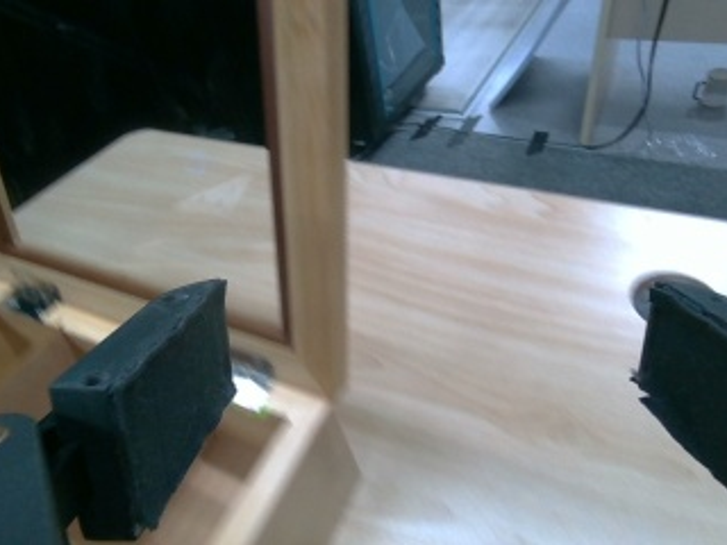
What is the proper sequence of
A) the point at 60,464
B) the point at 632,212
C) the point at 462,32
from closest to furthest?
the point at 60,464 → the point at 632,212 → the point at 462,32

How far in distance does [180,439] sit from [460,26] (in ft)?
8.429

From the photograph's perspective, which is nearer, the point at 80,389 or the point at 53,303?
the point at 80,389

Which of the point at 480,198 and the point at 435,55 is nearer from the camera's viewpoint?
the point at 480,198

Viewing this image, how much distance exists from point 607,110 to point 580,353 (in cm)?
163.5

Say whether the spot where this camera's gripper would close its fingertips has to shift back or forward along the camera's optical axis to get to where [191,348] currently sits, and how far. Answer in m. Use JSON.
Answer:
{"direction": "back", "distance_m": 0.029}

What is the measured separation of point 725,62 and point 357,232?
2031 millimetres

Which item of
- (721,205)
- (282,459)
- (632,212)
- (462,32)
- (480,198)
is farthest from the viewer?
(462,32)

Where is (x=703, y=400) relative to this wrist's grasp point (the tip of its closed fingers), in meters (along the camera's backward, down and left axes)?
(0.037, 0.014, -0.038)

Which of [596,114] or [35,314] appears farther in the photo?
[596,114]

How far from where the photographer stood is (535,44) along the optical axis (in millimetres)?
1569

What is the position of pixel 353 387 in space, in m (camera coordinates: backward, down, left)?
(-0.282, 0.065, 0.005)

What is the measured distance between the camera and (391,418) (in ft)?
0.864

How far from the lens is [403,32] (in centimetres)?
170.4

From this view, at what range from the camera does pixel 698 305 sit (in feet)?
0.252

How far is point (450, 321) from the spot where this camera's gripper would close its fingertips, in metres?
0.196

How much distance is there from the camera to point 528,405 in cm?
25.4

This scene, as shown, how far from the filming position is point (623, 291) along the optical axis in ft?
0.966

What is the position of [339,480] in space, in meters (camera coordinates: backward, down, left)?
(-0.222, 0.093, 0.010)

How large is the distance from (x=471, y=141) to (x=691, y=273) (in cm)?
143.0

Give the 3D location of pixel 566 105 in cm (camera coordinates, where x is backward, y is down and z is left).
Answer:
(-169.8, -59.1, -72.1)

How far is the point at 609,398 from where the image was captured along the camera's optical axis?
0.249 meters

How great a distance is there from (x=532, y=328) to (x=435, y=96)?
175.4cm

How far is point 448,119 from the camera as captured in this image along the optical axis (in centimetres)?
176.2

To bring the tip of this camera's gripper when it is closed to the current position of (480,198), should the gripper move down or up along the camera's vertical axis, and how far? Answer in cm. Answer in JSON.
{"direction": "up", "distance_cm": 6.4}

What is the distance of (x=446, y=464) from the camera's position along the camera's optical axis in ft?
0.791

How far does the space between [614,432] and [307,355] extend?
0.159 m
